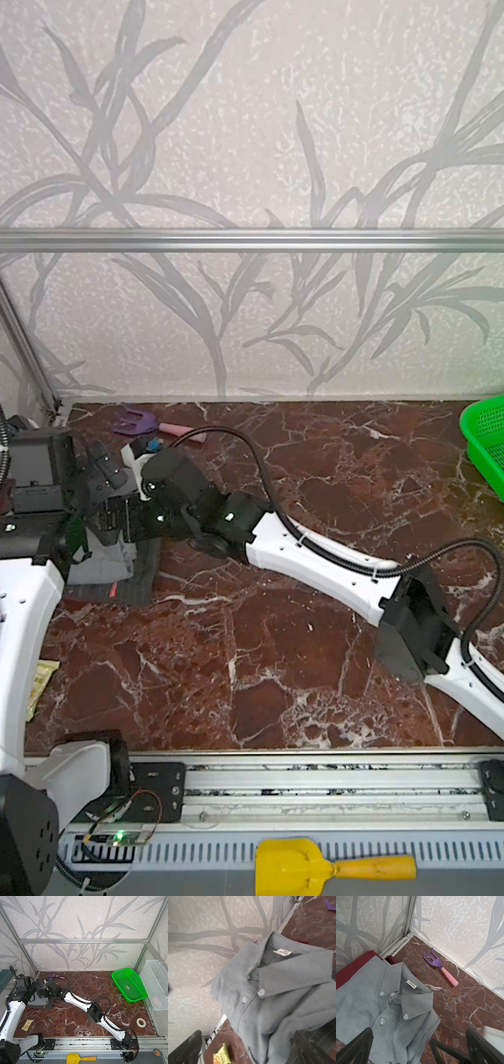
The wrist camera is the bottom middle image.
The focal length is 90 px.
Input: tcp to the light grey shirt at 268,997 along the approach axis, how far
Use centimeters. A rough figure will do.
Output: 6 cm
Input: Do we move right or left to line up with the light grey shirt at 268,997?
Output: Right
